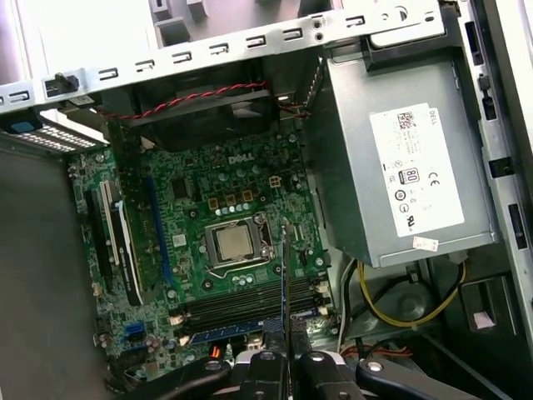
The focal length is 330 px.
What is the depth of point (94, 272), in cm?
34.3
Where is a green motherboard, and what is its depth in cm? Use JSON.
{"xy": [204, 210], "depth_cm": 34.5}
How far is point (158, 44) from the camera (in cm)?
32.6
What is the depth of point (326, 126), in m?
0.242
